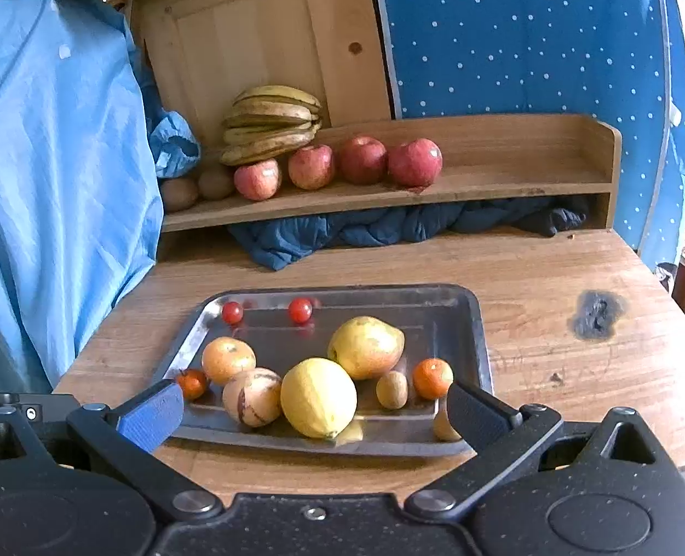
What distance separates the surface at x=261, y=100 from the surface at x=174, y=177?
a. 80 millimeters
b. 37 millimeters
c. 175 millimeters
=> c
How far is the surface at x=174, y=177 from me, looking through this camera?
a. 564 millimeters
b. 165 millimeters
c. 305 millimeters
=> a
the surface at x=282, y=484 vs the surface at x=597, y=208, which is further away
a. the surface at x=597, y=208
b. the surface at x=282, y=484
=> a
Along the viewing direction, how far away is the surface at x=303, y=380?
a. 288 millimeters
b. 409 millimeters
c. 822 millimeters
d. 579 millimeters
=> a
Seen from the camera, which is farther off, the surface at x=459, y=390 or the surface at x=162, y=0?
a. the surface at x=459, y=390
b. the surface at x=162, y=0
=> b
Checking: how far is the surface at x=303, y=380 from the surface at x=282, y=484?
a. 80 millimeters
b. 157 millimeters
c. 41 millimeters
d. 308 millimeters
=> a
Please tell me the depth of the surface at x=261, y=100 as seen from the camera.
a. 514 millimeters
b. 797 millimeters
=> a
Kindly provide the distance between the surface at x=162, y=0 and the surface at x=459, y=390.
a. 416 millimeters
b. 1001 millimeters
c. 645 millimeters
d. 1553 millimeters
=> c
